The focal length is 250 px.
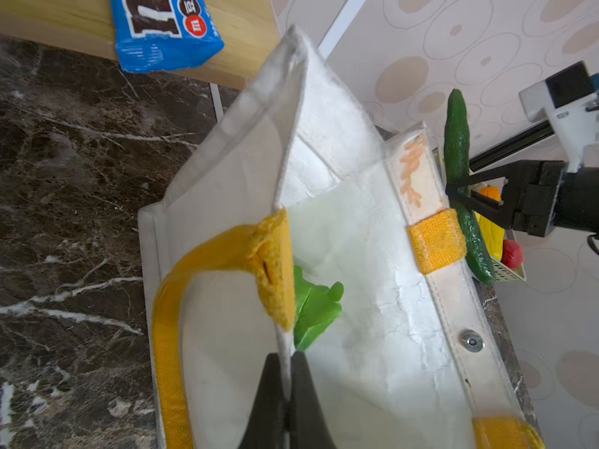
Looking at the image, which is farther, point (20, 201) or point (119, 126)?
point (119, 126)

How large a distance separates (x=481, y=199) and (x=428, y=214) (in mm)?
151

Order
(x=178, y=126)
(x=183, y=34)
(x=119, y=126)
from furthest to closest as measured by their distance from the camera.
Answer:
1. (x=178, y=126)
2. (x=119, y=126)
3. (x=183, y=34)

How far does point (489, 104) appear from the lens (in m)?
0.629

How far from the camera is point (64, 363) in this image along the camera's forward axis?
0.195 m

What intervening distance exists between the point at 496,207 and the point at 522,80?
0.479m

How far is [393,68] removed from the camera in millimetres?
518

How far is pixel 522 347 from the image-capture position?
2.246ft

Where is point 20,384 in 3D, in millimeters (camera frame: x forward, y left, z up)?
(178, 215, -115)

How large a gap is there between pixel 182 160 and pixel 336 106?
250 millimetres

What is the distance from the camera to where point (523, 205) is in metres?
0.261

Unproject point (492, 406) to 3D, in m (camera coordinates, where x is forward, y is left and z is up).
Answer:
(0.210, -0.154, -0.136)

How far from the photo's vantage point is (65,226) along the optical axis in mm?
223

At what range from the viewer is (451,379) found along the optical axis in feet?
0.752

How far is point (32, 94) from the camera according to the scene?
9.50 inches

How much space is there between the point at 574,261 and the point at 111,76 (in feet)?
3.228

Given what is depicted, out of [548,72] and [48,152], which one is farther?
[548,72]
